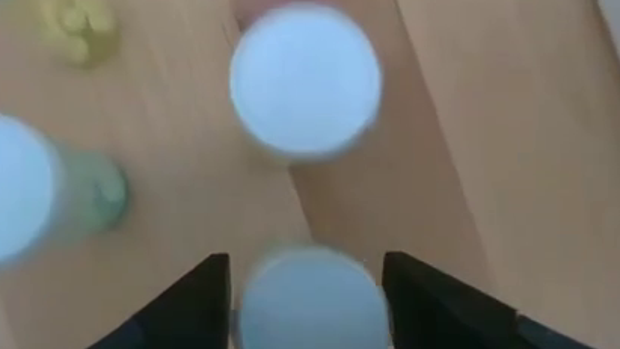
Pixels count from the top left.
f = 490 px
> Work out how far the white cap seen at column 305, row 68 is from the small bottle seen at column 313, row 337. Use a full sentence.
The vector from the white cap seen at column 305, row 68 to the small bottle seen at column 313, row 337 has a length of 4.4 cm.
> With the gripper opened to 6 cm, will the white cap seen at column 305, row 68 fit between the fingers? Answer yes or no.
Yes
